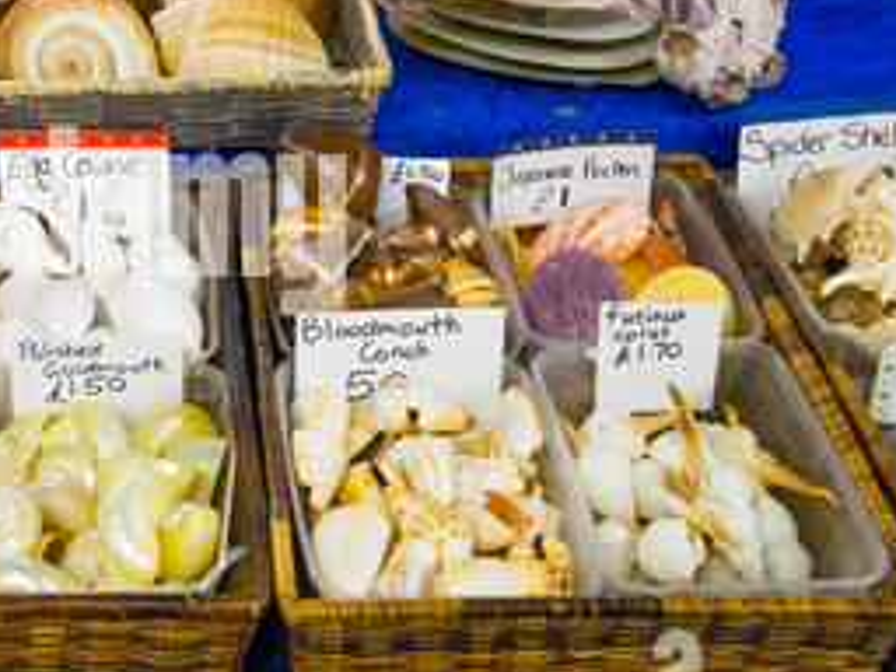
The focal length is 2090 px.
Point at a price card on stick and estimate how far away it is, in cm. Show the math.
Pixel: (404, 351)
Endpoints: (295, 348), (498, 358)
Span in pixels = sqrt((498 - 295)^2 + (358 - 348)^2) = 203 px
Physical span: about 12.2 cm
Depth = focal length * physical span / span in pixels = 2090 * 12.2 / 203 = 125.6 cm
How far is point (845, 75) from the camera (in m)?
1.495
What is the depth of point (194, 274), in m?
1.332
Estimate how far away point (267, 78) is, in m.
1.393
